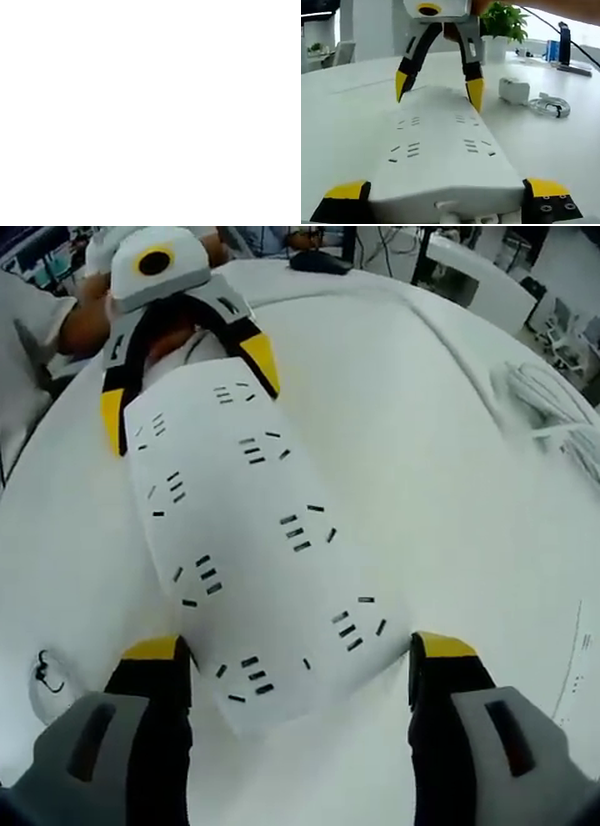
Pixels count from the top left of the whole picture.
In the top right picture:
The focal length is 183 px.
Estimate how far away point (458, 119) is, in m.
0.17
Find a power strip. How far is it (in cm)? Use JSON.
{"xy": [445, 157], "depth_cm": 10.6}
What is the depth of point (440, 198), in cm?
8.1
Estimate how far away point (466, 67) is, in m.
0.23
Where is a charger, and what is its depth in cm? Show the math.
Position in the image: (512, 91)
Endpoints: (511, 104), (515, 79)
Size in the image = √((515 − 511)² + (104 − 79)²) = 25 px
True size ≈ 3.9 cm
Depth = focal length × true size / size in the image = 183 × 3.9 / 25 = 28.5 cm
